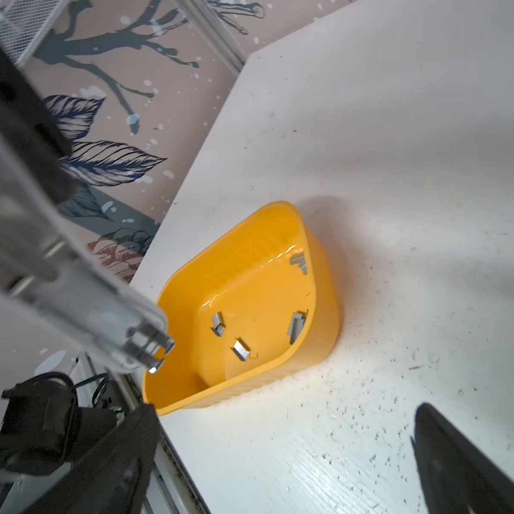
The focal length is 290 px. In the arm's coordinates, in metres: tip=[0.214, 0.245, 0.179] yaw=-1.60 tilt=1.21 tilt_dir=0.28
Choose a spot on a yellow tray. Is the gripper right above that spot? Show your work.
Yellow tray: pixel (241, 281)
Spot straight below the gripper: (430, 446)
Error right in the picture ≈ -0.184 m
Error up in the picture ≈ 0.184 m
Picture right, in the arm's axes = (cos(yaw), sin(yaw)) = (cos(-1.60), sin(-1.60)) = (-0.029, -1.000)
Picture up, in the arm's axes = (-sin(yaw), cos(yaw)) = (1.000, -0.029)
Move = error right · picture right + error up · picture up = -0.184 · (-0.029, -1.000) + 0.184 · (1.000, -0.029) = (0.189, 0.179) m
New position = tip + move = (0.214, 0.245) + (0.189, 0.179) = (0.403, 0.424) m
Length of the move = √(0.189² + 0.179²) = 0.260 m
Lined up (within 0.02 m)? 0.260 ≥ 0.02, so no
